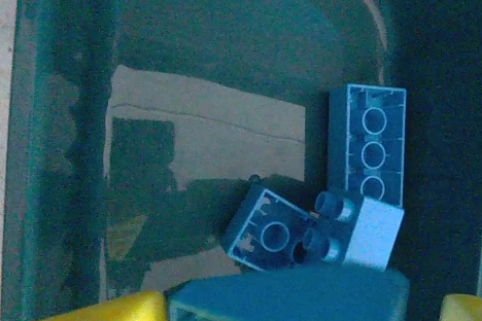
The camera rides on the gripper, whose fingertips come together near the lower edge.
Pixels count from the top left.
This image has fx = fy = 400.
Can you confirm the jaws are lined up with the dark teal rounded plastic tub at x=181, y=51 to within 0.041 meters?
No.
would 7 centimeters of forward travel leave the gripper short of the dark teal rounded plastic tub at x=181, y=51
Yes.
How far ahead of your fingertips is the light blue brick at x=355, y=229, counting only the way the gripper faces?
About 5.8 centimeters.
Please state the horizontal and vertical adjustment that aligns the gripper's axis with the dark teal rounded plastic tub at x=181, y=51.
It's 5.4 centimeters to the left and 3.9 centimeters up in the gripper's frame.
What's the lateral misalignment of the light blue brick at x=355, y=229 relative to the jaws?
Close to 2.0 centimeters to the right.
